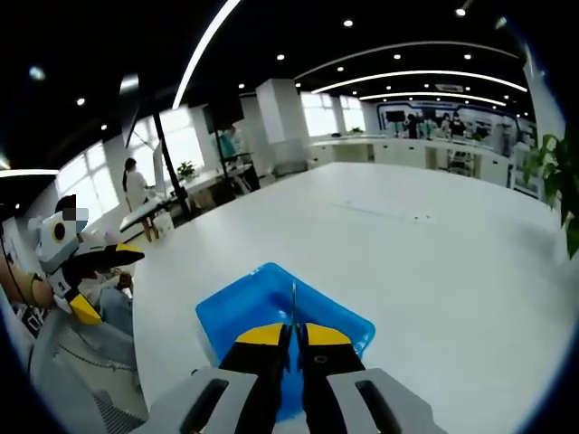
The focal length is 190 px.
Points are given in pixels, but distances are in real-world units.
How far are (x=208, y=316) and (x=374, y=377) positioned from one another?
207 millimetres

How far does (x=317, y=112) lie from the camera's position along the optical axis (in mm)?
4826

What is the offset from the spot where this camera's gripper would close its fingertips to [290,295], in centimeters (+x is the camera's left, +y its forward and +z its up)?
(0.5, 11.3, -2.1)

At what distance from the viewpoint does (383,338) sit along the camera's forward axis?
6.76 inches

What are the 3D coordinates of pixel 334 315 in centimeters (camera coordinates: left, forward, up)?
(-4.2, 17.4, -8.3)

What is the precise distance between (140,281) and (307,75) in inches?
199.01

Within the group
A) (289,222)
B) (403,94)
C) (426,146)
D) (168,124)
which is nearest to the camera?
(289,222)

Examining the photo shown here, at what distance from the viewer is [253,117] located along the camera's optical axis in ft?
13.384

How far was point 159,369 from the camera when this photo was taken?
0.524 feet

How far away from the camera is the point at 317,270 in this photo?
301 mm

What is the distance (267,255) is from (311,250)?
0.087 meters

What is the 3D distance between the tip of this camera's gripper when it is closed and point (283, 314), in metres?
0.117

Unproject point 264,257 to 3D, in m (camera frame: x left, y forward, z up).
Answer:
(0.053, 0.366, -0.050)

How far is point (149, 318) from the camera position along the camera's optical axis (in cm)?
24.8

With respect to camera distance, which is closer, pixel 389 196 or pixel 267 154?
pixel 389 196

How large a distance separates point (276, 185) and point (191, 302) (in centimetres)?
67.8

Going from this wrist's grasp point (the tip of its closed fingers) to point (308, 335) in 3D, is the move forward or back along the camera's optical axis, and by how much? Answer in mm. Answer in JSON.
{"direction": "back", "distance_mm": 41}

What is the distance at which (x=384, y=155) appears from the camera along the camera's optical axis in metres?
2.295

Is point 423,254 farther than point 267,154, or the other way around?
point 267,154

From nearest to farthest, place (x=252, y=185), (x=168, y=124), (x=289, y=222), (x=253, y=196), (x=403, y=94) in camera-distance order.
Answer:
(x=289, y=222) → (x=253, y=196) → (x=252, y=185) → (x=168, y=124) → (x=403, y=94)

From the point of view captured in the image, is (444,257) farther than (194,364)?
Yes

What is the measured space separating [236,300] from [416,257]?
0.288 m

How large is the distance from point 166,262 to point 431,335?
55.8cm

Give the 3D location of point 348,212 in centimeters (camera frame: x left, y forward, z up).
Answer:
(-14.4, 46.7, 5.0)

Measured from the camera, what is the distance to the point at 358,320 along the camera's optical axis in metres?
0.148

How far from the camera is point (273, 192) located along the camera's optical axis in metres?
0.772

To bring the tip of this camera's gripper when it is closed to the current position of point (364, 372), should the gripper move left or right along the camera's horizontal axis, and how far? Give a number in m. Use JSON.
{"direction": "right", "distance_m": 0.022}
